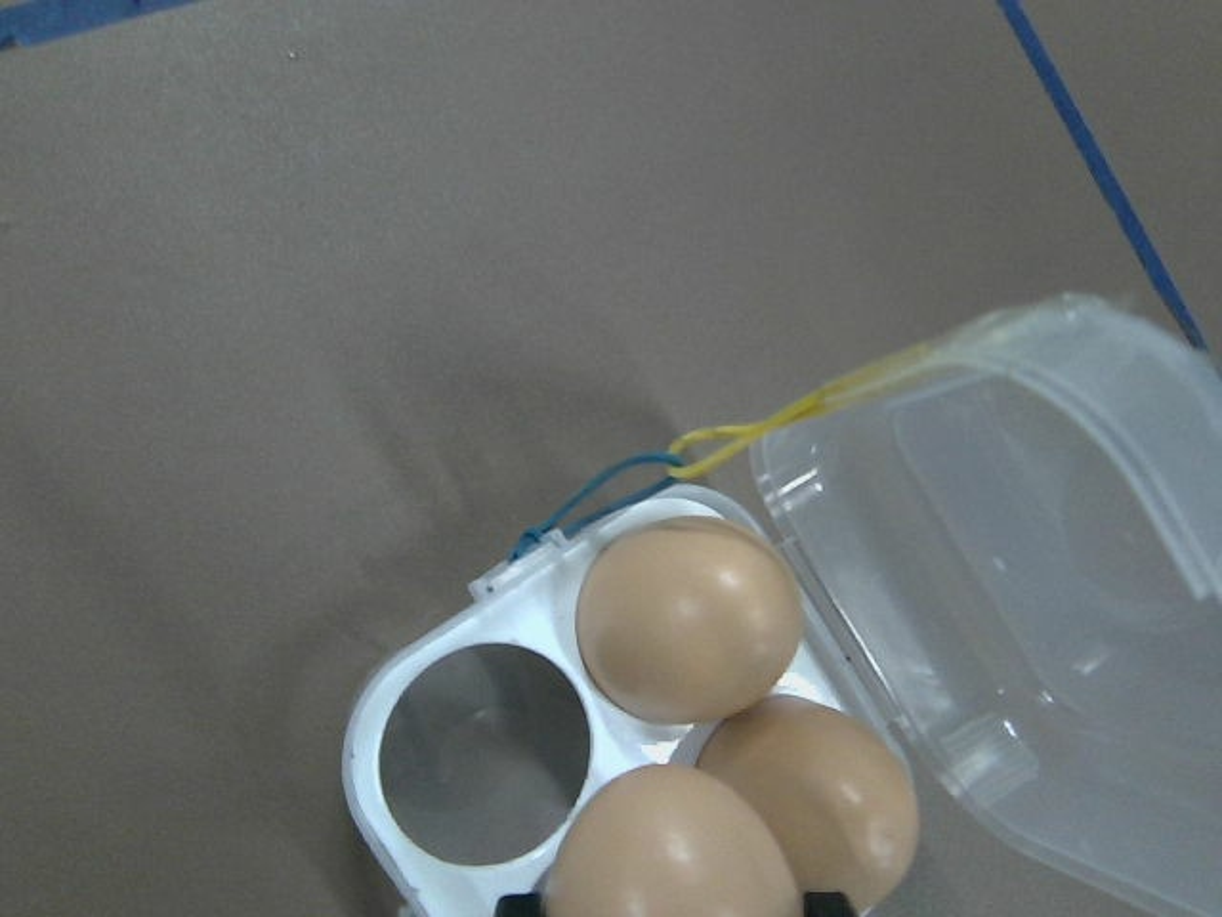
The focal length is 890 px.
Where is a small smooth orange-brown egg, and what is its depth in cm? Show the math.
Pixel: (690, 606)
Edges: (577, 619), (800, 619)
Apparent size = 800 - 577 = 223 px
Actual size: about 4.5 cm
Depth = focal length * actual size / apparent size = 890 * 4.5 / 223 = 18.0 cm
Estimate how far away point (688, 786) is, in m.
0.147
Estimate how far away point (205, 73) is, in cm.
20.9
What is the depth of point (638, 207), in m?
0.244
